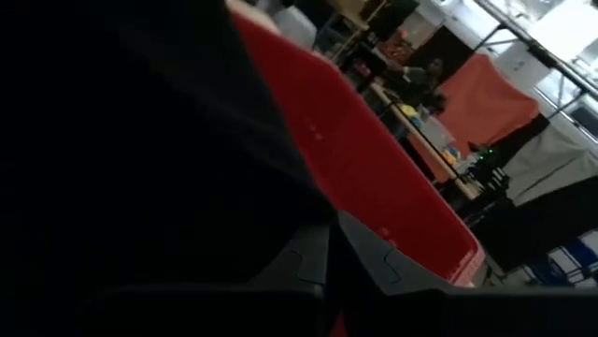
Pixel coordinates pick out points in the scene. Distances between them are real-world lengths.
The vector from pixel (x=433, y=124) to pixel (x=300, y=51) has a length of 2.09 m.
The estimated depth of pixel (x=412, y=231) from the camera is 0.63 m.
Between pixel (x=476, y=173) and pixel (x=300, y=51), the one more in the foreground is pixel (x=300, y=51).
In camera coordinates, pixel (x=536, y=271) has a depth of 4.18 m.
